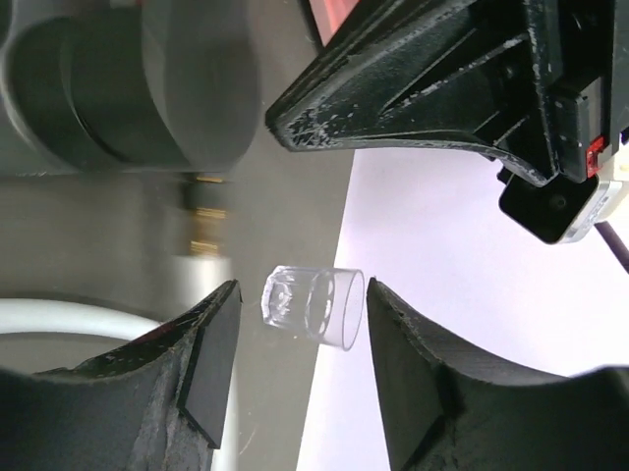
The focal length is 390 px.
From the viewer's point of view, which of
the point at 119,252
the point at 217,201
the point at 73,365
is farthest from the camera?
the point at 217,201

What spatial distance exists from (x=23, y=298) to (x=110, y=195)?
65 millimetres

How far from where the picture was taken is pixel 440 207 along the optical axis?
0.64 m

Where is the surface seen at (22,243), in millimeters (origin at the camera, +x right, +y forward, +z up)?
(-126, 164, -2)

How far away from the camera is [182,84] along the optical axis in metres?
0.12

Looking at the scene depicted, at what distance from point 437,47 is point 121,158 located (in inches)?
4.40

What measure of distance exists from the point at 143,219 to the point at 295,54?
0.26 meters

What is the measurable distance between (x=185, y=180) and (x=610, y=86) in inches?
9.03

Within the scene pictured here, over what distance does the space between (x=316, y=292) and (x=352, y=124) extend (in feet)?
0.89

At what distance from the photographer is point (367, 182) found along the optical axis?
690mm

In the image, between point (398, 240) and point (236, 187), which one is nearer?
point (236, 187)

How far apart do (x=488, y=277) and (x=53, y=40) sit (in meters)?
0.60

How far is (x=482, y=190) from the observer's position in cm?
63.1

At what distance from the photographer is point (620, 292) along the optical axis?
0.54 meters

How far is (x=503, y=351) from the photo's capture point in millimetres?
563

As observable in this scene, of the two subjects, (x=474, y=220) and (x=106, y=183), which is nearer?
(x=106, y=183)

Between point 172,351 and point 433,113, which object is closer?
point 172,351

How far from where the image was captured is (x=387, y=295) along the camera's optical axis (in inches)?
4.94

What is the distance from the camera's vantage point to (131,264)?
223 millimetres

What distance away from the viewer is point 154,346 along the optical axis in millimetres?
83

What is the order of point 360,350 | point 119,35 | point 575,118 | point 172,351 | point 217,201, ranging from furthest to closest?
1. point 360,350
2. point 217,201
3. point 575,118
4. point 119,35
5. point 172,351

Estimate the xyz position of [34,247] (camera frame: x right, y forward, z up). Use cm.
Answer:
(-12.4, 16.9, -0.4)

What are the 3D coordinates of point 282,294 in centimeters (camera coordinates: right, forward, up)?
(-3.2, 39.2, -5.7)
